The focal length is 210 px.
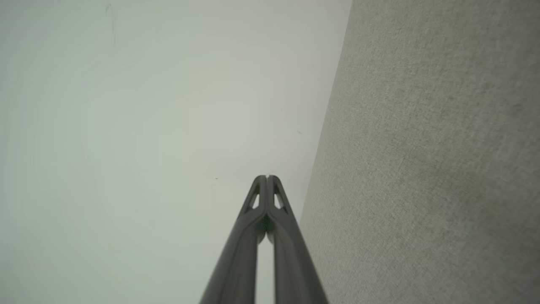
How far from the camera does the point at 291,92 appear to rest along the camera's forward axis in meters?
0.518

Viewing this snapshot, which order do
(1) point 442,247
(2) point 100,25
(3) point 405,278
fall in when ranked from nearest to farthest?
(1) point 442,247 < (3) point 405,278 < (2) point 100,25

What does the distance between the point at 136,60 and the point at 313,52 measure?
412 millimetres

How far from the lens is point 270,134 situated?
1.788ft

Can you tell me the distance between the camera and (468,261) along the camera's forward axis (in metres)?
0.114

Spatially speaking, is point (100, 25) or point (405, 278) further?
point (100, 25)

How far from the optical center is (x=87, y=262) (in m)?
0.616

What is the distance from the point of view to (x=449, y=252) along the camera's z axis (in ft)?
0.414

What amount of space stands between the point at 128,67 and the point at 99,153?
234mm

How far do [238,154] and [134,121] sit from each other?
0.269 m

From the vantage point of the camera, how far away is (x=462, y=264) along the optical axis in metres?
0.117

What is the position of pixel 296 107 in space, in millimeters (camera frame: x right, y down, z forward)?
(71, -113, 530)

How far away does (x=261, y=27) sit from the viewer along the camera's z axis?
1.537 feet

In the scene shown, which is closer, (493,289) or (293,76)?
(493,289)

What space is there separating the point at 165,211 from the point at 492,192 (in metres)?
0.659

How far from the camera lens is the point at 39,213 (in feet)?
1.829

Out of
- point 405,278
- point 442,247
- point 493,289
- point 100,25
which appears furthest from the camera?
point 100,25

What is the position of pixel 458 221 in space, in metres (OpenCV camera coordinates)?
(0.116, 0.042, 0.123)

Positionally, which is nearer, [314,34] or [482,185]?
[482,185]

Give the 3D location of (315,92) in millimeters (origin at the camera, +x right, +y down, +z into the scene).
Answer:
(119, -149, 523)

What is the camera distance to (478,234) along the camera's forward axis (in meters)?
0.110

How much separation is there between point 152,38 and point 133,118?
0.627ft
